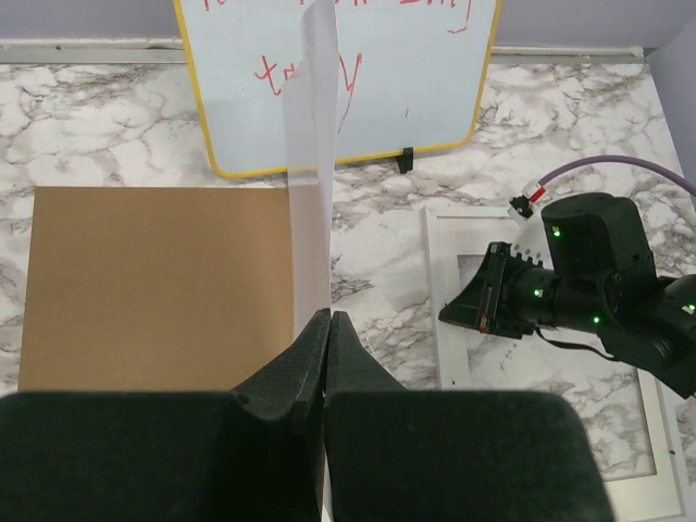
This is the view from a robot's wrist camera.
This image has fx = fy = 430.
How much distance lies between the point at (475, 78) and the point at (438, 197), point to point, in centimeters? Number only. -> 15.7
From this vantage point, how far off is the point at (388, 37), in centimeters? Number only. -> 46.6
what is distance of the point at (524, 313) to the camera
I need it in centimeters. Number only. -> 43.2
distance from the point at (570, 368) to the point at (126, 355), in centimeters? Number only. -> 56.3
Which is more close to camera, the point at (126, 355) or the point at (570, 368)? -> point at (126, 355)
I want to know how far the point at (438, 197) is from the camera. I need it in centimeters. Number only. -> 59.6
